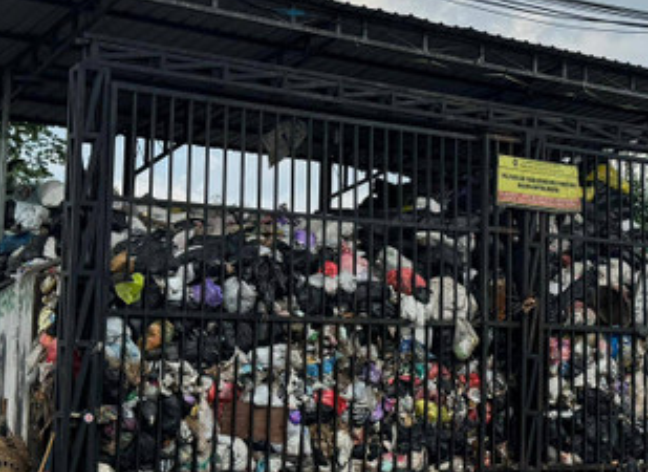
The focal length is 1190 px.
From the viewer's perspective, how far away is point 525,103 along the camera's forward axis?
54.4ft

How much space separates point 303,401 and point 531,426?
2.71 m

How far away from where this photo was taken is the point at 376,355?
37.4 ft

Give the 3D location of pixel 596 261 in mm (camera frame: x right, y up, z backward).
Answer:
(2957, -273, -13126)

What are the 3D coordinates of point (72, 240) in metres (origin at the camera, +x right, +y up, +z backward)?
(-2.06, -0.03, -9.70)

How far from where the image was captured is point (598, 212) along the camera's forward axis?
43.7 ft

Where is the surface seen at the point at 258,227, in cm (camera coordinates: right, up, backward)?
(-58, 8, -1067)

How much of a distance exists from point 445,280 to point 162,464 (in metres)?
3.52

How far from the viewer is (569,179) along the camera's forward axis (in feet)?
41.2

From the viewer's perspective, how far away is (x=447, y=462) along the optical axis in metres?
11.7

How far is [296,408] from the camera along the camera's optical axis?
10.8 meters

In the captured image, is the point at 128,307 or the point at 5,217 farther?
the point at 5,217

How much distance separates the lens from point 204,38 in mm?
13504

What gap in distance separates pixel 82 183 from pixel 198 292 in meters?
1.39

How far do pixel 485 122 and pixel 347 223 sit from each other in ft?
6.48

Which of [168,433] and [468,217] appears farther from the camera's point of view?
[468,217]

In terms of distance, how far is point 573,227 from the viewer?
42.9 ft

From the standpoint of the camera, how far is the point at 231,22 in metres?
12.9

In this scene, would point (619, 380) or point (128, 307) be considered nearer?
point (128, 307)

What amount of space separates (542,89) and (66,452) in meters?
8.58

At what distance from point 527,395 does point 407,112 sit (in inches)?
122
